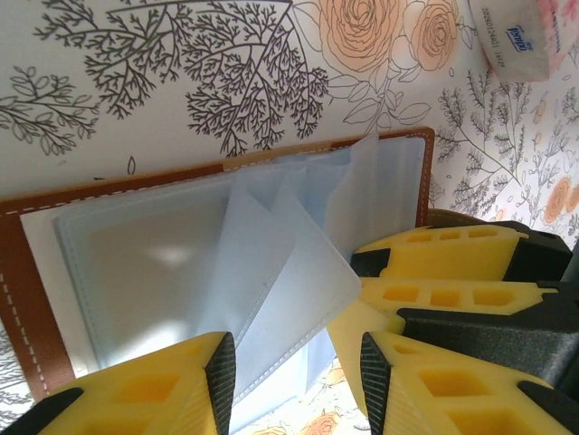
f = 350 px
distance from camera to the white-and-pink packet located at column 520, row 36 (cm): 14
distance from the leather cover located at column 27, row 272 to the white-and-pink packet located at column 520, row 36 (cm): 19
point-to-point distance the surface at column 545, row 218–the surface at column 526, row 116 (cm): 12
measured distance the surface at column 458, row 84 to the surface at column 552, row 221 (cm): 21
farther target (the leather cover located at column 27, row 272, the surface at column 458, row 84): surface at column 458, row 84
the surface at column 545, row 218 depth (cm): 28
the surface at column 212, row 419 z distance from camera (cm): 7
